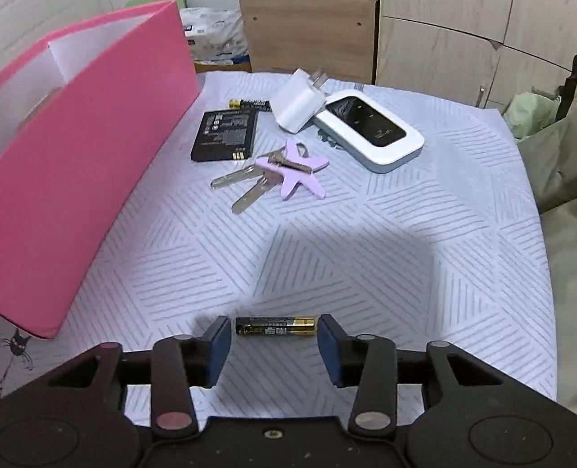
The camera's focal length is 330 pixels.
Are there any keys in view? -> Yes, there are.
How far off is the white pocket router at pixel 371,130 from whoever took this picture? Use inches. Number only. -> 10.1
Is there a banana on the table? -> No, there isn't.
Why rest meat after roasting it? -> Resting lets the juices settle so the meat stays moist when it is cut.
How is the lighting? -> Soft and fairly even.
